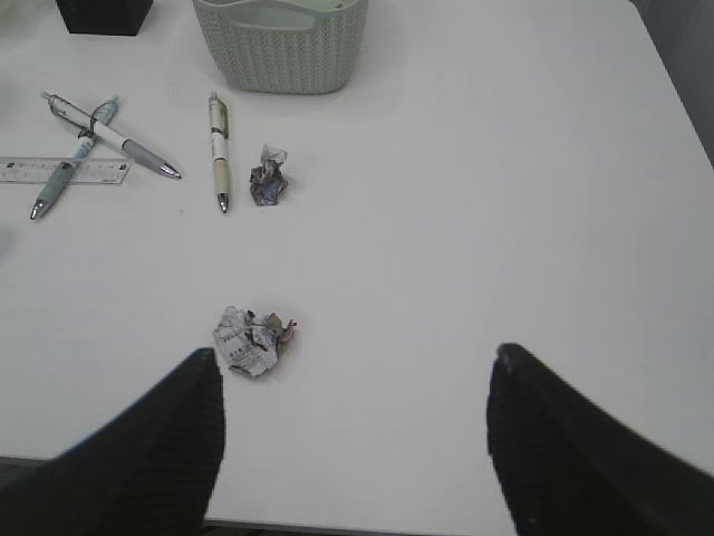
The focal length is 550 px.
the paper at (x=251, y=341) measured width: 4.5 cm
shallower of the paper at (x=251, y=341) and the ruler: The paper
